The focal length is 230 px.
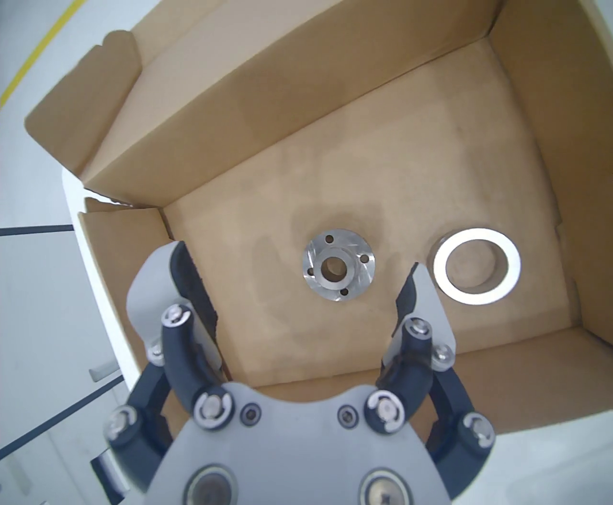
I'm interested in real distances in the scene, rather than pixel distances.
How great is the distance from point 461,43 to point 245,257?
8.50 inches

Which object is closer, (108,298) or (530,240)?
(530,240)

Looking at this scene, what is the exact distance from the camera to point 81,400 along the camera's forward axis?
413 mm

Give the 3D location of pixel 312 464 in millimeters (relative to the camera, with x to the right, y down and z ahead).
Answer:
(3, 46, 48)

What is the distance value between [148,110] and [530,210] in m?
0.272

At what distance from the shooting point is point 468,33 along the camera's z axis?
123mm

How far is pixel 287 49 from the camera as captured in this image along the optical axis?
0.384ft

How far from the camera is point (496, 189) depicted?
141 mm

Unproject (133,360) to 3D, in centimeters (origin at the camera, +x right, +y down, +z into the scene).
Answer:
(-13.0, 8.3, 17.4)

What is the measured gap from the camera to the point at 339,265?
0.180 m

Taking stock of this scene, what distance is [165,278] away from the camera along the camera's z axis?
80mm

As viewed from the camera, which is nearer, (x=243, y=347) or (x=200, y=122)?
(x=200, y=122)

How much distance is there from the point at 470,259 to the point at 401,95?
0.121m

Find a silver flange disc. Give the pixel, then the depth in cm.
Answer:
(337,268), 18.1 cm

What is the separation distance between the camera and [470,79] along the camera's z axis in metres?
0.136

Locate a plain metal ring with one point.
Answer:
(477, 272)

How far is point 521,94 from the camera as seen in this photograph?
0.123 metres

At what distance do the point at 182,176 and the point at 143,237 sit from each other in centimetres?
6.8

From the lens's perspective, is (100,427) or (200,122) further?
(100,427)
